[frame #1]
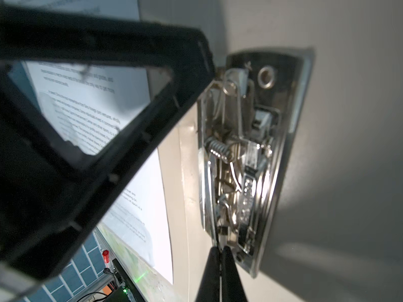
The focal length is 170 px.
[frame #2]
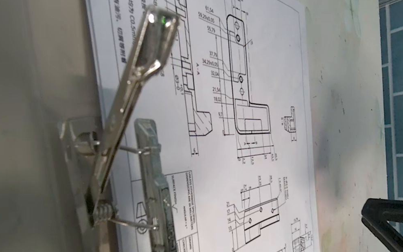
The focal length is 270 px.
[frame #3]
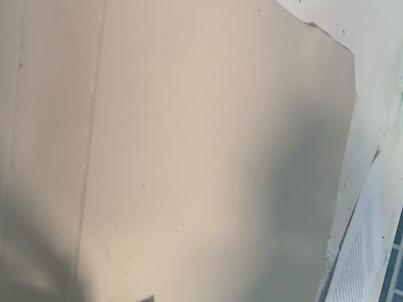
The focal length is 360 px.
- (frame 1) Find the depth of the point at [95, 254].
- About 67.1 centimeters.
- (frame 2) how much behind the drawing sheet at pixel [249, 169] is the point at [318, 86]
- About 11.9 centimeters.
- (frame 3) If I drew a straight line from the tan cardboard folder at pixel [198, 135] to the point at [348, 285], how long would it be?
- About 35.8 centimeters.
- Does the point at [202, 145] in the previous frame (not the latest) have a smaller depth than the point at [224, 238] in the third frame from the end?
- No.
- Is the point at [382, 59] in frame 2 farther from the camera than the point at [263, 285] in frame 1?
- Yes.
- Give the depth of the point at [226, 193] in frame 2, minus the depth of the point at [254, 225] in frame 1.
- 9.1 centimeters.
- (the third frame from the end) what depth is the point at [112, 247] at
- About 45.9 centimeters.
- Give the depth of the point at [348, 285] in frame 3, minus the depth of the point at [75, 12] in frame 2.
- 31.4 centimeters.
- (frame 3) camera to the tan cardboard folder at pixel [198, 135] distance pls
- About 12.3 centimeters.
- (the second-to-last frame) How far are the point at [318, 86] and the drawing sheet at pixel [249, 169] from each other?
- About 16.7 centimeters.
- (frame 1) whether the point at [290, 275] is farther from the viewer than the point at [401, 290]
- Yes.
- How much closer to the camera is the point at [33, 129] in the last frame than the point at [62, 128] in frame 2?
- 3.0 centimeters.
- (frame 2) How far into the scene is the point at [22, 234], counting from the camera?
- About 8.4 centimeters.
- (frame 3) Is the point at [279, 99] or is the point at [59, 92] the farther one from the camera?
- The point at [279, 99].
